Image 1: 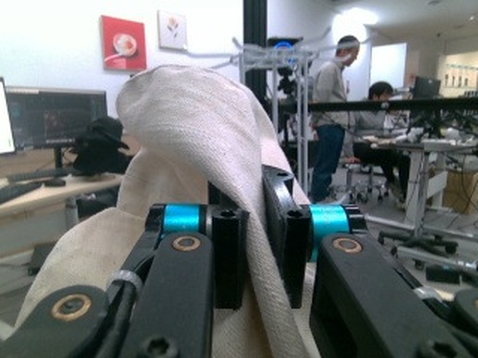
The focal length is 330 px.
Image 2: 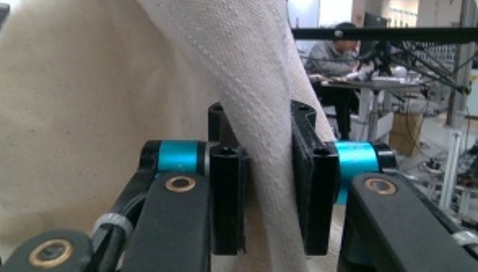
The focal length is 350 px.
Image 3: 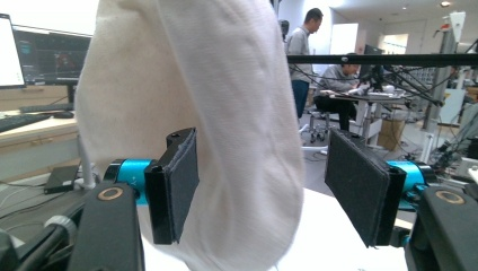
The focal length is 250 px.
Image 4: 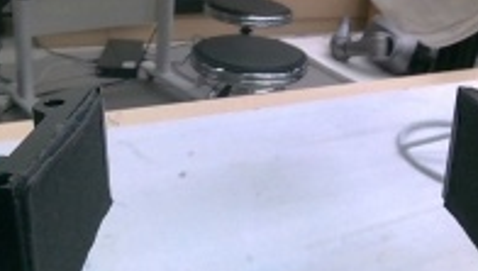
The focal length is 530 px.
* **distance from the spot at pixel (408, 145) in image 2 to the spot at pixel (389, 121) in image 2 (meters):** 0.47
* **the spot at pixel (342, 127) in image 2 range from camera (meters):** 3.38
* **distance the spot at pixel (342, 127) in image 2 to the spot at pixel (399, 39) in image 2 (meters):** 2.41
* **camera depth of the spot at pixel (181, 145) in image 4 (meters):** 0.44
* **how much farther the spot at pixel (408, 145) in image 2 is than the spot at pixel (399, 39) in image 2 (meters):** 2.43
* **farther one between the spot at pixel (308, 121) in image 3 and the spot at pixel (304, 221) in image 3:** spot at pixel (308, 121) in image 3
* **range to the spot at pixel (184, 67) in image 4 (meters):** 2.37
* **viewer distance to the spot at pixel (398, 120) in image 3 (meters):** 3.19
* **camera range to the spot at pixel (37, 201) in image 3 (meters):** 1.71
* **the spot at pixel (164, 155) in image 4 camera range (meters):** 0.43
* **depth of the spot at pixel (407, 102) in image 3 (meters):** 1.62
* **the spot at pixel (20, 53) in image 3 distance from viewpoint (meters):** 1.33
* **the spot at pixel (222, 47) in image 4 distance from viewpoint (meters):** 1.46
